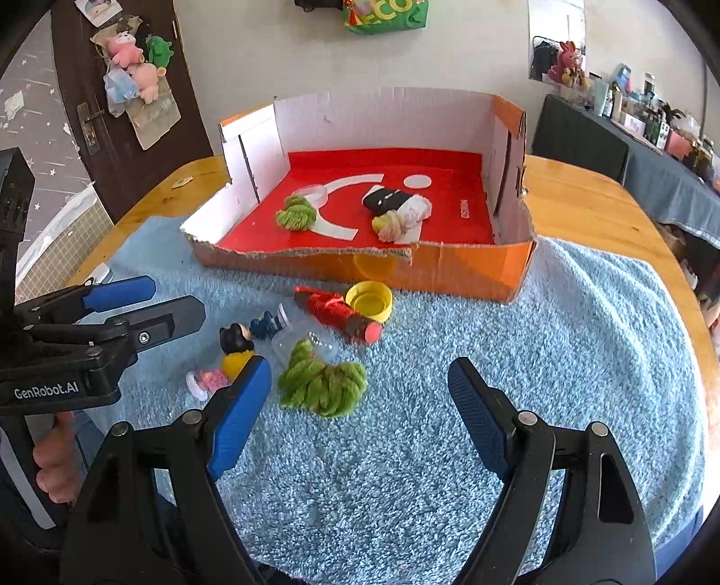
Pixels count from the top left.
the spot at (138, 259) depth (from camera)	27.9 centimetres
estimated depth of the spot at (200, 432)	6.3 centimetres
farthest of the spot at (402, 382) and the spot at (440, 311)	The spot at (440, 311)
camera-nearest of the spot at (281, 425) and the spot at (341, 477)	The spot at (341, 477)
d(the spot at (138, 259), the spot at (402, 382))	34.9 centimetres
viewer distance to the spot at (120, 266)	28.0 centimetres
